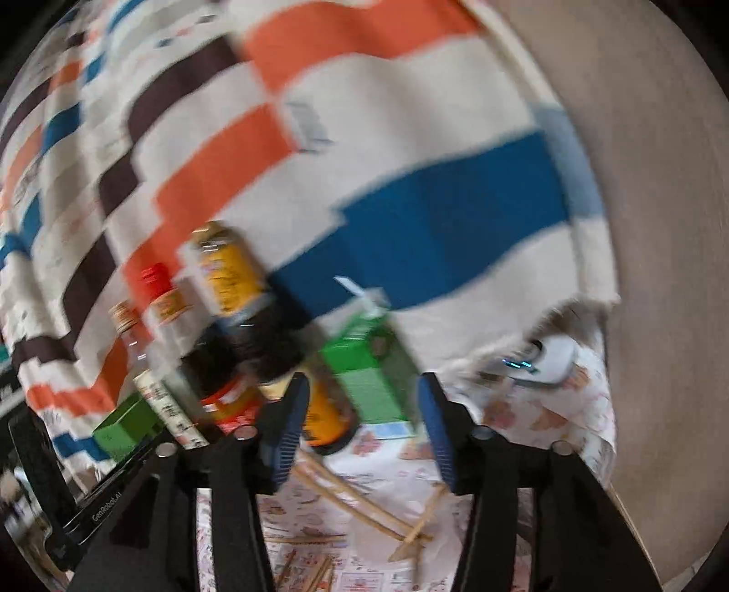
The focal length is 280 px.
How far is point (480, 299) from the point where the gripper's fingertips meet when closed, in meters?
0.07

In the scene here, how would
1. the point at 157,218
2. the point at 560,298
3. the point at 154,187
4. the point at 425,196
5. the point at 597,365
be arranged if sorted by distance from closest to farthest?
the point at 425,196 → the point at 560,298 → the point at 597,365 → the point at 154,187 → the point at 157,218

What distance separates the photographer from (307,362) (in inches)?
9.57

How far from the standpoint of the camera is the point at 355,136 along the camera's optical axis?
11.7 centimetres

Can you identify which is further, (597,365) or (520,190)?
(597,365)

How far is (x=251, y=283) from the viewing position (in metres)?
0.22

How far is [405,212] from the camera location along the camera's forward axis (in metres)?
0.13

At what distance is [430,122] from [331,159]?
0.195 ft

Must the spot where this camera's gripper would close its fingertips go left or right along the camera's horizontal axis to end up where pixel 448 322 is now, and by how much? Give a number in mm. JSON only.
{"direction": "right", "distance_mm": 42}

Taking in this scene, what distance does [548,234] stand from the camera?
14.4 centimetres

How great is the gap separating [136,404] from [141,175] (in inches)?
11.73

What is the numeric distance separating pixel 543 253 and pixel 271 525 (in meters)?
0.45

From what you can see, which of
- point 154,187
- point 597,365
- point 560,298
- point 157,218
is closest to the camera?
point 560,298

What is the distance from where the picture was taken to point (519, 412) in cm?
19.6

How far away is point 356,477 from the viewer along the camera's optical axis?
23.4 cm

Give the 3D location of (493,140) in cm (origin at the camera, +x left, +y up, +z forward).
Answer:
(-7.7, 9.9, 13.2)

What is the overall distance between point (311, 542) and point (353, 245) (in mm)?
392

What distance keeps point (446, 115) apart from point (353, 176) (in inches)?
2.81

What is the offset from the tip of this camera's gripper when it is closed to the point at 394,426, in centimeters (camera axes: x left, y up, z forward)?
(-2.4, -6.8, 9.8)

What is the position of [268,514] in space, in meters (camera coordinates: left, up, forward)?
(0.130, -0.281, 0.284)

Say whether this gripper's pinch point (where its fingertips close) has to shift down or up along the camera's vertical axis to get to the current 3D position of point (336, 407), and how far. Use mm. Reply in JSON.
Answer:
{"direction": "down", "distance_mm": 60}

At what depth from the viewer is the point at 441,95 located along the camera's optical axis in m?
0.13

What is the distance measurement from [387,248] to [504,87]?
0.13 m

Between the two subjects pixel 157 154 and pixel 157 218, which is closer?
pixel 157 154

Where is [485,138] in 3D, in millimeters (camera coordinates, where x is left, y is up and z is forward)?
(-71, 100, 133)

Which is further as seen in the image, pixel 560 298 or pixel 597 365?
pixel 597 365

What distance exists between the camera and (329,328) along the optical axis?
0.28 metres
